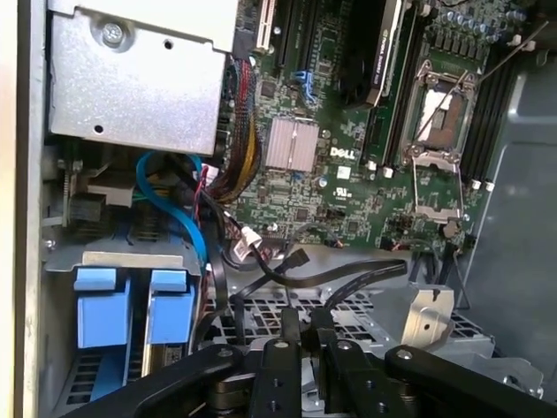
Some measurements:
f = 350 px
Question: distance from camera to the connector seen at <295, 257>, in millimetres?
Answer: Approx. 313mm.

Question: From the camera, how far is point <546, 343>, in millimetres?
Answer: Approx. 323mm.

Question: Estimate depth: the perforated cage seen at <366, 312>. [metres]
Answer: Approx. 0.354m.

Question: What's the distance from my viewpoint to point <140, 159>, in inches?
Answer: Approx. 8.2in.

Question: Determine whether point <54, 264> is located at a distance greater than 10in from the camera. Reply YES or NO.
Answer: NO.

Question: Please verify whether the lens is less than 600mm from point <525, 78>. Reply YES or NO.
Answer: YES.

